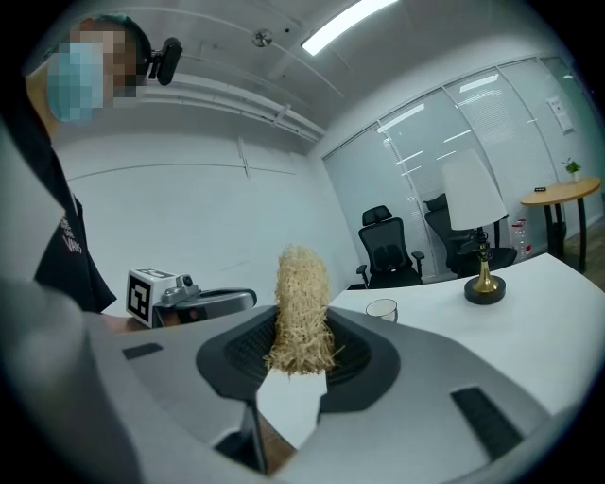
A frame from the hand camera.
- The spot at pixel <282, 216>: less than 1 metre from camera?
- No.
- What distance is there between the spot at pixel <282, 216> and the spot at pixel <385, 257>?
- 1.32 metres.
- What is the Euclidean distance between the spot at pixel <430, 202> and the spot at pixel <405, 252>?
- 0.62 metres.
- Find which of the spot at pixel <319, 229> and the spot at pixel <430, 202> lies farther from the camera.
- The spot at pixel <319, 229>.
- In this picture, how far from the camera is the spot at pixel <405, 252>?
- 1.37 metres.
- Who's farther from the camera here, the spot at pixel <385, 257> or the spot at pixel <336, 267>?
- The spot at pixel <336, 267>.
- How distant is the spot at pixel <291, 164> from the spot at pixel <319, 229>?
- 1.15 metres.
